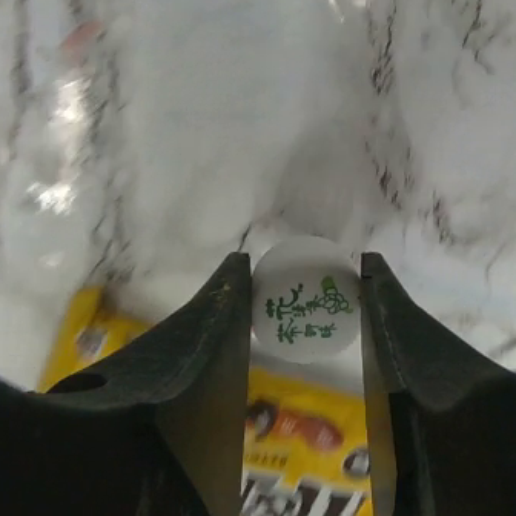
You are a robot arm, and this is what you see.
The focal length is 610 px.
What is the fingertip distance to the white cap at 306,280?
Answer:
13mm, roughly.
